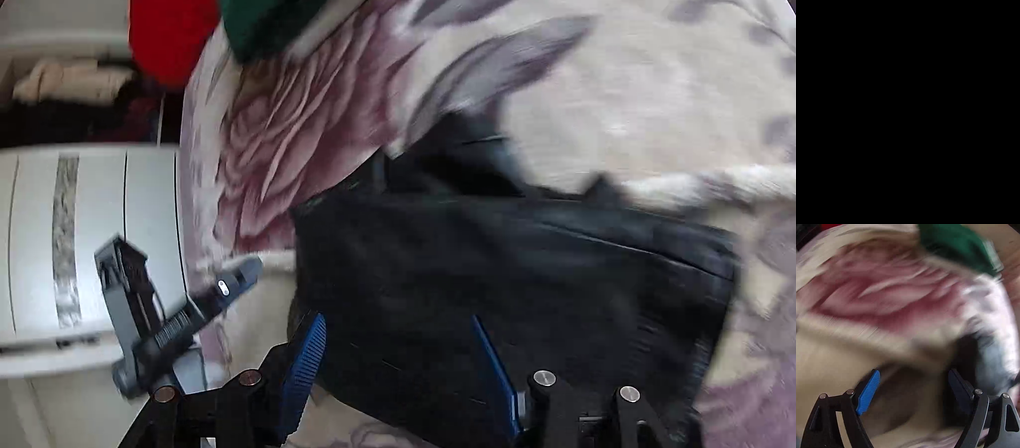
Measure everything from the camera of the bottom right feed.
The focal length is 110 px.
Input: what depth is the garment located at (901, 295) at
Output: about 231 millimeters
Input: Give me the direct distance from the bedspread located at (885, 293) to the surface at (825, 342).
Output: about 169 millimeters
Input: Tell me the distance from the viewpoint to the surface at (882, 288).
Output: about 224 millimeters
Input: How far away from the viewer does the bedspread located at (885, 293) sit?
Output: about 222 millimeters
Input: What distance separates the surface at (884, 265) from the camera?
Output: about 240 millimeters
